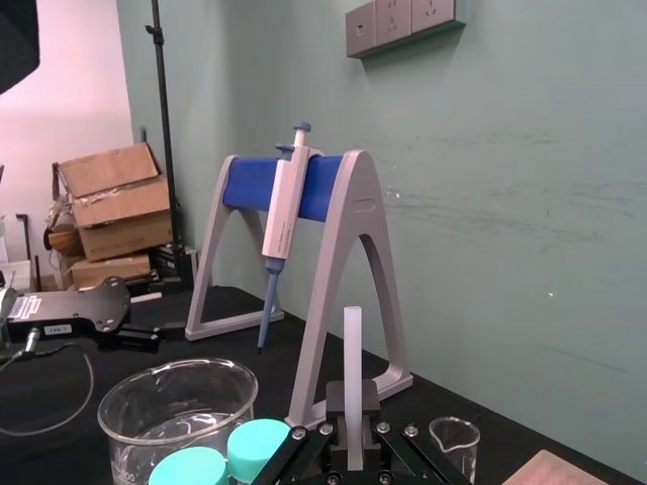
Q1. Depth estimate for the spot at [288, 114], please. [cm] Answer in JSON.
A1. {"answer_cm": 108.5}

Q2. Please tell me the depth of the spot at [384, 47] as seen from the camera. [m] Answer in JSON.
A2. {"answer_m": 0.775}

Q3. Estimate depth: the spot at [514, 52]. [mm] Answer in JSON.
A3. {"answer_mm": 605}

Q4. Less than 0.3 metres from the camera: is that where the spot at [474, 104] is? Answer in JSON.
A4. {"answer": false}

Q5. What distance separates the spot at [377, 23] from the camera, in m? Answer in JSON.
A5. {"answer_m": 0.757}

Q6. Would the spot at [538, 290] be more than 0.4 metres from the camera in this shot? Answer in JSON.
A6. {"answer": true}

